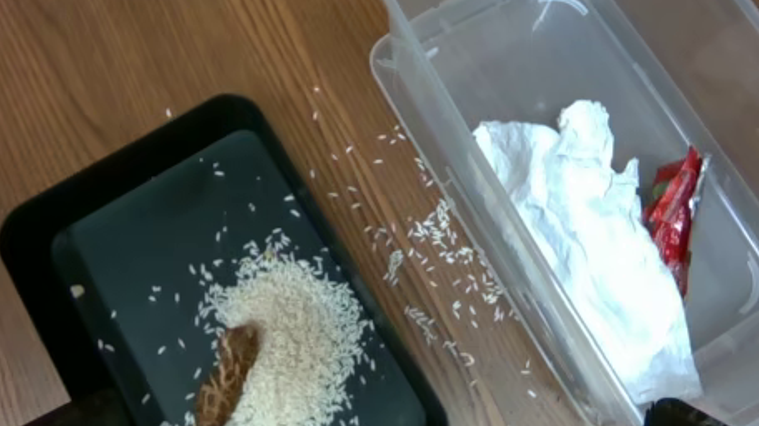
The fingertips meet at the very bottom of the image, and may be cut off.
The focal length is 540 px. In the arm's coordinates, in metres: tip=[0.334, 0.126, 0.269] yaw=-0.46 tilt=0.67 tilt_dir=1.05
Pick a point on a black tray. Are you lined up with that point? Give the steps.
Black tray: pixel (110, 235)
Going straight down, the gripper lands at: (365, 365)
Offset right in the picture ≈ -0.180 m
Offset up in the picture ≈ 0.087 m
Picture right, in the arm's axes = (cos(yaw), sin(yaw)) = (cos(-0.46), sin(-0.46)) = (0.896, -0.444)
Picture up, in the arm's axes = (-sin(yaw), cos(yaw)) = (0.444, 0.896)
Move = offset right × picture right + offset up × picture up = -0.180 × (0.896, -0.444) + 0.087 × (0.444, 0.896) = (-0.123, 0.158) m
New position = tip + move = (0.334, 0.126) + (-0.123, 0.158) = (0.211, 0.284) m
Length of the move = √((-0.123)² + 0.158²) = 0.200 m
Lined up (within 0.02 m)? 0.200 ≥ 0.02, so no
